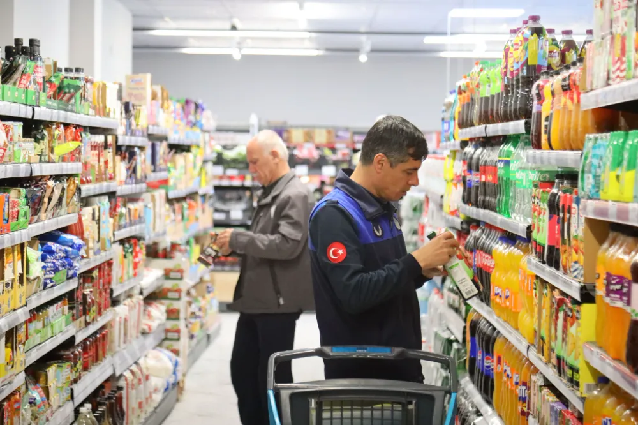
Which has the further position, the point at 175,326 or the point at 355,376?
the point at 175,326

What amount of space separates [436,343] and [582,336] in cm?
312

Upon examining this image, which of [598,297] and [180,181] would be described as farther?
[180,181]

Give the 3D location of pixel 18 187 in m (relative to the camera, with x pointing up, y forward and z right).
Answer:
(0.11, 3.33, -1.29)

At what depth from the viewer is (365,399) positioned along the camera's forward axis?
224cm

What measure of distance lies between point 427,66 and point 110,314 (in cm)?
1133

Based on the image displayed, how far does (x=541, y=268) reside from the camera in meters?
2.65

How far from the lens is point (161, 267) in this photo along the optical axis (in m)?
6.58

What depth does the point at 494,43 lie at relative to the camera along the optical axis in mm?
12484

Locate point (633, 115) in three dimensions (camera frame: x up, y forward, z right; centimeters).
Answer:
(28, 221, 89)

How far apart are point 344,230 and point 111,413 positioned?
2.54 m

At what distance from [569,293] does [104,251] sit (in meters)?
2.94

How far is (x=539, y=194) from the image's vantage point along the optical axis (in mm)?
2740

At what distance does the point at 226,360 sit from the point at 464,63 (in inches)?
333

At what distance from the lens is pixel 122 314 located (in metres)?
4.88

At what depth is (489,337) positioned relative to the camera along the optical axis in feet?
12.2

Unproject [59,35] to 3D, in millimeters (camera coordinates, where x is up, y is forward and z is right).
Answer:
(1632, 7168, -2391)

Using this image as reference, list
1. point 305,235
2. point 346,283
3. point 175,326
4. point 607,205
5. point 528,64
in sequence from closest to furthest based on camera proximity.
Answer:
point 607,205 < point 346,283 < point 528,64 < point 305,235 < point 175,326

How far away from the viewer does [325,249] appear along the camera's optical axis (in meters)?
2.64

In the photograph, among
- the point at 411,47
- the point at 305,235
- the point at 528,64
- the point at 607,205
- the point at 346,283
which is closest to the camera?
the point at 607,205

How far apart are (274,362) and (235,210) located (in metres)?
8.83

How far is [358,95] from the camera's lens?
14.8 m

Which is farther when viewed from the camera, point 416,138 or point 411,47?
point 411,47
